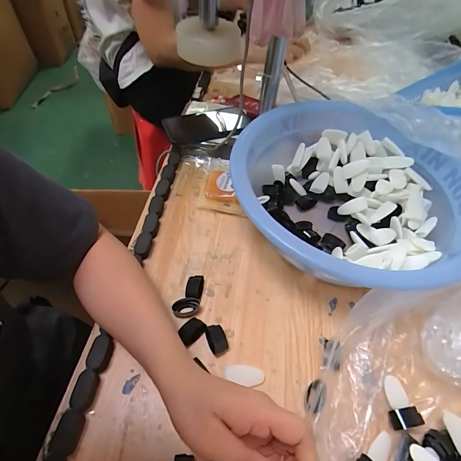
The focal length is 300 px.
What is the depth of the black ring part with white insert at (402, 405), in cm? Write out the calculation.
Edges: (385, 376), (411, 428)
Actual size ≈ 6.3 cm
Apparent size = √((411 - 385)² + (428 - 376)²) = 58 px
Distance = focal length · actual size / apparent size = 300 · 6.3 / 58 = 32.6 cm
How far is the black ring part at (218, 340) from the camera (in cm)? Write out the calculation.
Edges: (212, 324), (222, 354)
Actual size ≈ 3.8 cm
Apparent size = √((222 - 212)² + (354 - 324)²) = 32 px
Distance = focal length · actual size / apparent size = 300 · 3.8 / 32 = 35.6 cm
